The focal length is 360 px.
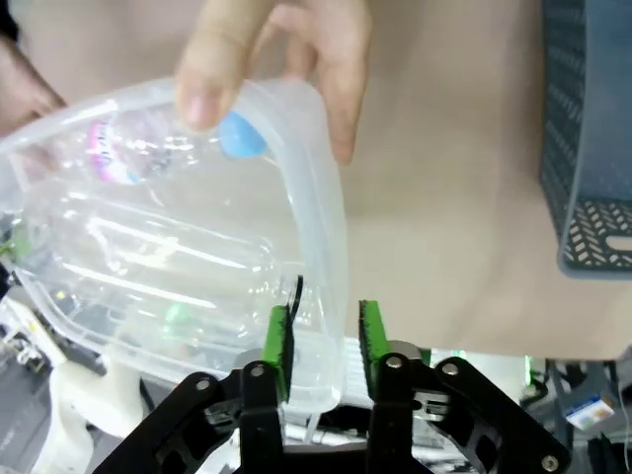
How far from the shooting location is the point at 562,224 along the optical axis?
0.770ft

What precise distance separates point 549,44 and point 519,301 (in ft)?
1.06

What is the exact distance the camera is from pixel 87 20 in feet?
1.10

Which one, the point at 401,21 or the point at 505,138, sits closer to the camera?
the point at 401,21

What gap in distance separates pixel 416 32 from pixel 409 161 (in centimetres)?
13.3

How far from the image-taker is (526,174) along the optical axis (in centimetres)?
32.4

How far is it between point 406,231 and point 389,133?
0.12m

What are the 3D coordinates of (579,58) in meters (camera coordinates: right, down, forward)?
(0.173, -0.123, 0.168)

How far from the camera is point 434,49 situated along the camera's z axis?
0.28 metres

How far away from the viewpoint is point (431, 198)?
1.233ft

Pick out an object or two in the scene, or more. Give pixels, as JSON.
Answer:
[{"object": "blue cap", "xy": [240, 134]}]

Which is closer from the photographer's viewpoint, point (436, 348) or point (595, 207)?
point (595, 207)

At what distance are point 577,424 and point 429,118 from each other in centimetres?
176.8

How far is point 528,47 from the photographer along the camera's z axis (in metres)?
0.25

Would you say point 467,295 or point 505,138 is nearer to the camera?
point 505,138

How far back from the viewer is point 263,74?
1.104 ft

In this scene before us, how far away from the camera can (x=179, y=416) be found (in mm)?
89

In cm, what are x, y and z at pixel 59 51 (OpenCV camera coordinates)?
(-37.5, -28.2, 37.2)
